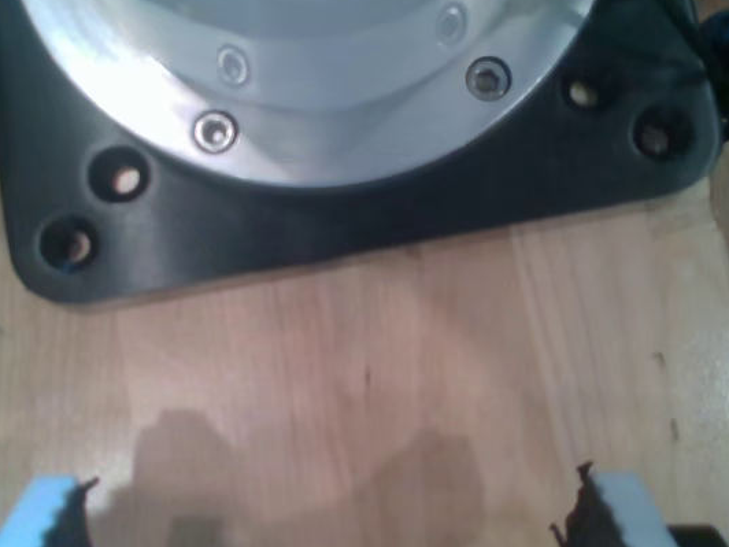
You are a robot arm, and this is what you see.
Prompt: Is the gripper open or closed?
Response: The gripper is open, with its two fingers far apart.

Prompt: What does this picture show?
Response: A black plate with holes in its corners and a round silver metal part bolted on top sits on a light wooden surface, with gripper fingertips at the bottom edge.

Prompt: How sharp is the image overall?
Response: Somewhat blurry and soft

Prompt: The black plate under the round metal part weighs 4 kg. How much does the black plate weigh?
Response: The black plate weighs 4 kg.

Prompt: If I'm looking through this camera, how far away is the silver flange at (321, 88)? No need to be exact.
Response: I'd estimate 12 cm.

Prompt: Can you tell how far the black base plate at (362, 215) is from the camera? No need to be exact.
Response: It's roughly 16 cm from the lens.

